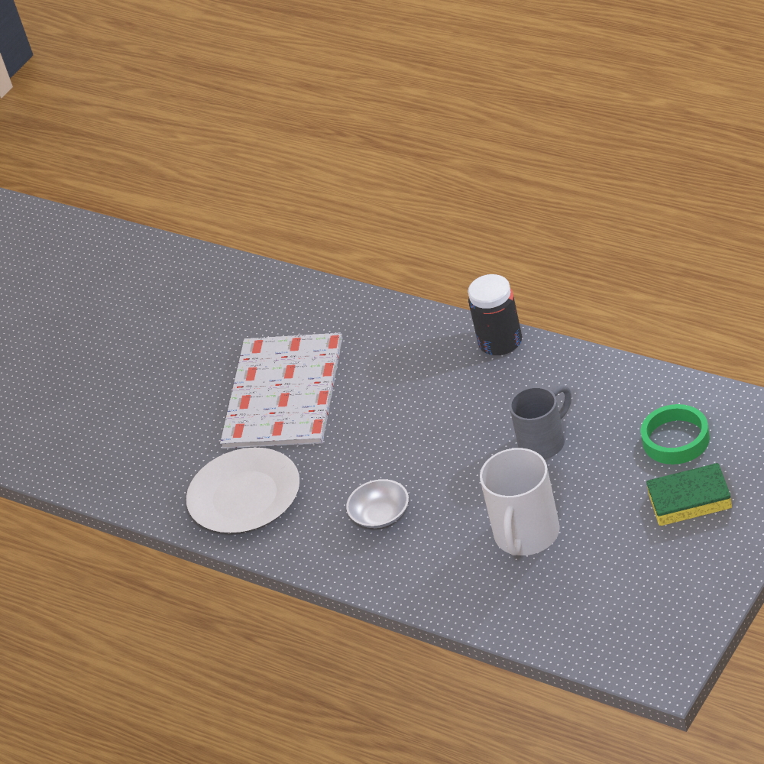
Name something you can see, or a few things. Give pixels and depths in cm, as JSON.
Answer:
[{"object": "bowl", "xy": [377, 503], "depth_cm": 341.7}, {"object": "sponge", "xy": [689, 494], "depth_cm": 328.5}]

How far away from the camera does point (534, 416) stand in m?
3.452

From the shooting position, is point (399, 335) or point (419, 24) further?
point (419, 24)

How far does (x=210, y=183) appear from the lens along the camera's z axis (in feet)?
17.166

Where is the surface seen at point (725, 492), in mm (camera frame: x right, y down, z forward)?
(458, 147, 3275)

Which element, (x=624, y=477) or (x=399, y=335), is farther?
(x=399, y=335)

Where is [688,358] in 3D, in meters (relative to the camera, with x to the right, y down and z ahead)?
(0.570, -0.043, 4.565)

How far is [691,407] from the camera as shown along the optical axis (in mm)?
3405

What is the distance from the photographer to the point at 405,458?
136.84 inches

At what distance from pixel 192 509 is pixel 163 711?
83.2 centimetres

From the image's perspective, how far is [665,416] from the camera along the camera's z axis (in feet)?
11.215

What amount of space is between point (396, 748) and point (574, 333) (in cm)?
100.3

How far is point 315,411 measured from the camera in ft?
11.698

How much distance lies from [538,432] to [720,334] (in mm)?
1291

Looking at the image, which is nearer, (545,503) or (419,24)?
(545,503)

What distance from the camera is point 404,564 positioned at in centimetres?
333.0

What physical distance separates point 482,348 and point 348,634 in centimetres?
83.5

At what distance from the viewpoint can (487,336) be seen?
3.562 meters
